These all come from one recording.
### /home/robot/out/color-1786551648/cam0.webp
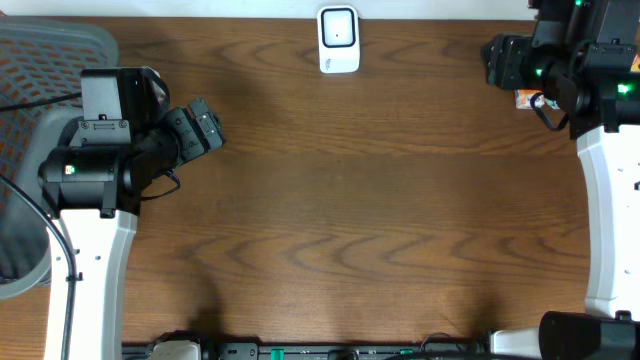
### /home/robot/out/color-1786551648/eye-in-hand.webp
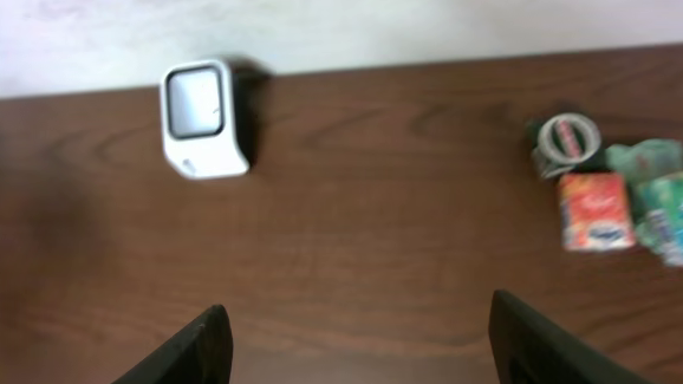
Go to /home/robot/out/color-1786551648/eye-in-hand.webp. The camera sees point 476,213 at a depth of 16.3 inches.
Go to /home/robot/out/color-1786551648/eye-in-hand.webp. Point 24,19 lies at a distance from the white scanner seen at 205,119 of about 10.0 inches.
